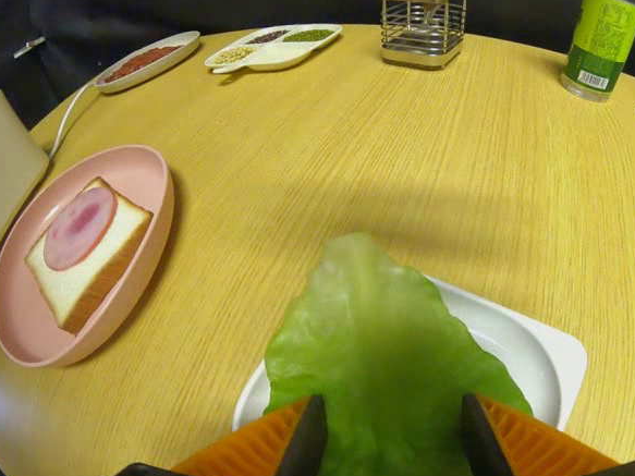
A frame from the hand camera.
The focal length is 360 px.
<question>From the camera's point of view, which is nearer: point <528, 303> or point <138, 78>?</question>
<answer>Point <528, 303>.</answer>
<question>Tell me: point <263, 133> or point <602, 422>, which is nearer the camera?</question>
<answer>Point <602, 422>.</answer>
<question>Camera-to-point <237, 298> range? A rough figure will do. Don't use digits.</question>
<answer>Two hundred one millimetres.</answer>
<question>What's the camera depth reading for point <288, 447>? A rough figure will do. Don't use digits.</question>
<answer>Ninety-eight millimetres.</answer>
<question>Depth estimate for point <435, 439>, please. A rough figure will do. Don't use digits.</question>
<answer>One hundred seventeen millimetres.</answer>
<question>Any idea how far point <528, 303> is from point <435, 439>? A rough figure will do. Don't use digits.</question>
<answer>Ninety-five millimetres.</answer>
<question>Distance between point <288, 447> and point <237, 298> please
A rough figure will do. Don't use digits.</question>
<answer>One hundred fifteen millimetres.</answer>
